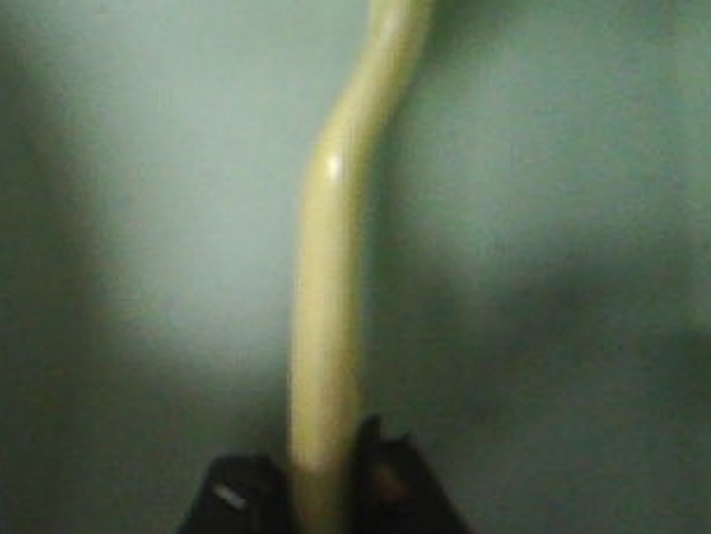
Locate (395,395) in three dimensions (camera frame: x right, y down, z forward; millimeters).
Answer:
(5, 15, 134)

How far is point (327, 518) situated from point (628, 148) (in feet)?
0.189

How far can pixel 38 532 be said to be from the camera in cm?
13.8

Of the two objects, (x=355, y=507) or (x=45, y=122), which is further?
(x=45, y=122)

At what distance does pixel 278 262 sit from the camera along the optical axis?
0.134 metres

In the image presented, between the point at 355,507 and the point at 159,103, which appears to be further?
the point at 159,103

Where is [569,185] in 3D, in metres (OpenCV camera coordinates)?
(0.024, -0.009, 0.131)

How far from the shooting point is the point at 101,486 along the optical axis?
0.450 ft

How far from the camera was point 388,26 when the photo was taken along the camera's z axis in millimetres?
127

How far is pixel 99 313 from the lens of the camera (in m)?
0.136

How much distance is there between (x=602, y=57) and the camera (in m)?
0.130

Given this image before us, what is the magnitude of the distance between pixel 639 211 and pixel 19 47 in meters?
0.075

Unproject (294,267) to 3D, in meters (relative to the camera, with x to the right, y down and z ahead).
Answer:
(-0.007, 0.000, 0.134)

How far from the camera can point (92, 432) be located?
13.7 cm

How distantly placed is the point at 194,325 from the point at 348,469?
0.031 metres

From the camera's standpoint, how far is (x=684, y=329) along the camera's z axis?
0.131m

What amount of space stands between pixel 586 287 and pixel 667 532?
1.13 inches

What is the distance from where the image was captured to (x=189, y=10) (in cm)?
13.4

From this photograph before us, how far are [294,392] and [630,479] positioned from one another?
0.039 metres

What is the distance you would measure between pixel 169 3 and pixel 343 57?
0.86 inches

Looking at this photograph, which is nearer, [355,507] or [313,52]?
[355,507]
